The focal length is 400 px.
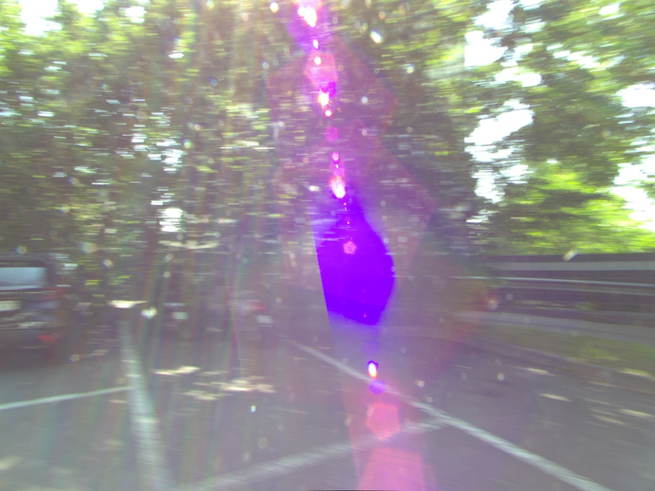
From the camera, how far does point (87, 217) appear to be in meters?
10.5

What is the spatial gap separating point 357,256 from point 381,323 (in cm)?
142

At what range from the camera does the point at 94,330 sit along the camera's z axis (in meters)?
8.01

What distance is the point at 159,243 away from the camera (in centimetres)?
921

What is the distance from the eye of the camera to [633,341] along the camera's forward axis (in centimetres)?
691

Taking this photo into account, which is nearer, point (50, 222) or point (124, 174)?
point (124, 174)

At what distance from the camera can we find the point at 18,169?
852cm

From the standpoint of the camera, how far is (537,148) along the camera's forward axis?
5.93 metres

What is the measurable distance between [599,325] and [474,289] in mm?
3540

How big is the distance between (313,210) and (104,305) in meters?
5.73

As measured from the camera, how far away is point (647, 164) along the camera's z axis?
12299mm

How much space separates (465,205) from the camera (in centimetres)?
692

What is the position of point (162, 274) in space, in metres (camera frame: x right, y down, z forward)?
(-3.65, 0.62, 9.15)

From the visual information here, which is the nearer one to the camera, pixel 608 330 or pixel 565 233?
pixel 565 233

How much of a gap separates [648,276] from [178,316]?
10.4 metres

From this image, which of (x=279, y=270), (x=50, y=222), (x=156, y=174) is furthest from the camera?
(x=50, y=222)

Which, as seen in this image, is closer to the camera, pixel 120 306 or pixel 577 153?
pixel 577 153

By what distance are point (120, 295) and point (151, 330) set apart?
2.74 metres

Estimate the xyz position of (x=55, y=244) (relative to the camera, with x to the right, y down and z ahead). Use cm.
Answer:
(-626, -2, 967)

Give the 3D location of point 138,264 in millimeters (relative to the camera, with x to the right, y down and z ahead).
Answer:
(-4261, 408, 9368)

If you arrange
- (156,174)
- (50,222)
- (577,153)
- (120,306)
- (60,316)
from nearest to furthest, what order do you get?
(60,316), (577,153), (156,174), (50,222), (120,306)

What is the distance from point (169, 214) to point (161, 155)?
6.61 feet

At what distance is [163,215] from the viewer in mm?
10114
